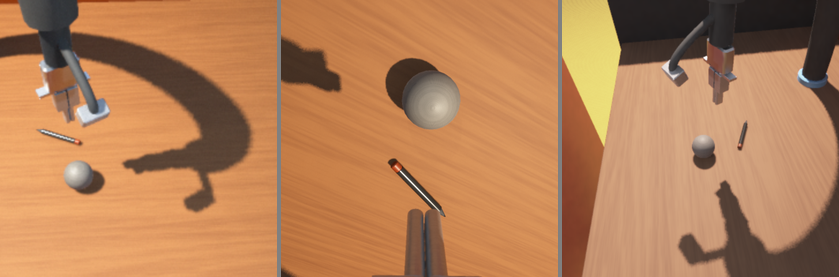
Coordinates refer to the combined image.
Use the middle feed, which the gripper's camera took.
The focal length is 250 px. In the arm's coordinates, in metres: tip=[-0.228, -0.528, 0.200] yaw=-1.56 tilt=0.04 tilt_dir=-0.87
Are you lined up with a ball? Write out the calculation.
Ball: at (431, 100)
Where the gripper would land: (416, 122)
Offset right in the image ≈ 0.010 m
Offset up in the image ≈ 0.039 m
Image right, in the arm's axes = (cos(yaw), sin(yaw)) = (cos(-1.56), sin(-1.56)) = (0.011, -1.000)
Image up, in the arm's axes = (-sin(yaw), cos(yaw)) = (1.000, 0.011)
Move = offset right × image right + offset up × image up = 0.010 × (0.011, -1.000) + 0.039 × (1.000, 0.011) = (0.039, -0.010) m
Goal = tip + move = (-0.228, -0.528) + (0.039, -0.010) = (-0.189, -0.538) m
Length of the move = √(0.039² + (-0.010)²) = 0.040 m
Lined up (within 0.02 m)? 0.040 ≥ 0.02, so no
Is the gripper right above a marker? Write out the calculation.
Marker: at (416, 187)
Where the gripper would land: (416, 122)
Offset right in the image ≈ 0.001 m
Offset up in the image ≈ -0.079 m
Image right, in the arm's axes = (cos(yaw), sin(yaw)) = (cos(-1.56), sin(-1.56)) = (0.011, -1.000)
Image up, in the arm's axes = (-sin(yaw), cos(yaw)) = (1.000, 0.011)
Move = offset right × image right + offset up × image up = 0.001 × (0.011, -1.000) + (-0.079) × (1.000, 0.011) = (-0.079, -0.002) m
Goal = tip + move = (-0.228, -0.528) + (-0.079, -0.002) = (-0.307, -0.530) m
Length of the move = √((-0.079)² + (-0.002)²) = 0.079 m
Lined up (within 0.02 m)? 0.079 ≥ 0.02, so no
